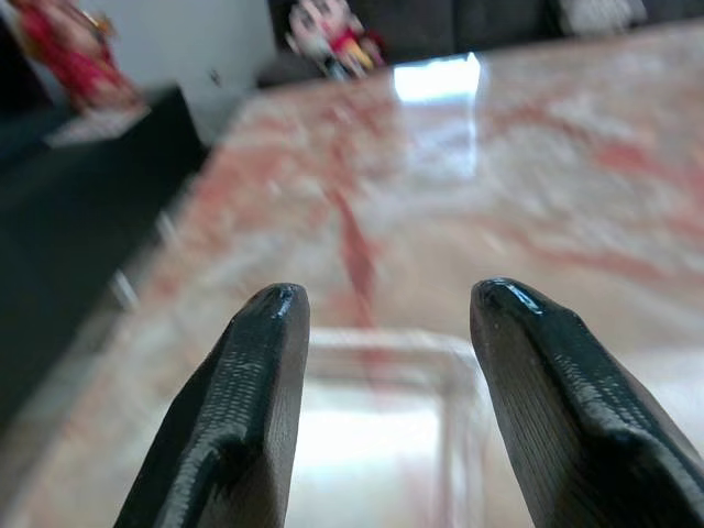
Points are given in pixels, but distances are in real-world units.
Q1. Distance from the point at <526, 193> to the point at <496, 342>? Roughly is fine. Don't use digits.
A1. Twenty-eight centimetres

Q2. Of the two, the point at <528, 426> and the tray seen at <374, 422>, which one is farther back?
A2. The tray seen at <374, 422>

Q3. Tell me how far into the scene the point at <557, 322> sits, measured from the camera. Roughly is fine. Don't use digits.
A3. Seven centimetres

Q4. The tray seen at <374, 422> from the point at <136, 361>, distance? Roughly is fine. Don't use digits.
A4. Fourteen centimetres

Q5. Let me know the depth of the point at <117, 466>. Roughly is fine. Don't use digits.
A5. Twenty centimetres

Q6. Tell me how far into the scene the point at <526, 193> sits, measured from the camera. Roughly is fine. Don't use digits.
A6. Thirty-four centimetres

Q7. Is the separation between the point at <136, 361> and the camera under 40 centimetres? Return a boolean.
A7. True

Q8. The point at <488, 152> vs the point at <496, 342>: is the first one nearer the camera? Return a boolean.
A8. False

